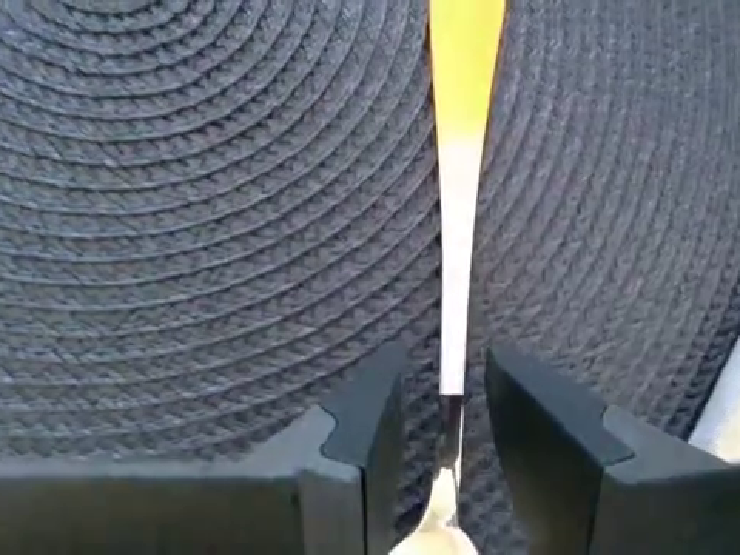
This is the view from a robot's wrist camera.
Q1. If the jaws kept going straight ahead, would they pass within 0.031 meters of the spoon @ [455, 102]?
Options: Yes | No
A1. No

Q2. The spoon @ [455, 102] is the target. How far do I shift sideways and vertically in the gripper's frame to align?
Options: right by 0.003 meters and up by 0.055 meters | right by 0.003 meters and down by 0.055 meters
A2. right by 0.003 meters and up by 0.055 meters

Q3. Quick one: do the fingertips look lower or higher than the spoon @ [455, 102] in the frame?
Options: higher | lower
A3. lower

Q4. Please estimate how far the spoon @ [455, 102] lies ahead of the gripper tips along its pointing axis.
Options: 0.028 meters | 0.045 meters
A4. 0.045 meters

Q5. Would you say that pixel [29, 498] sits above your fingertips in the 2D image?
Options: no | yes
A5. no

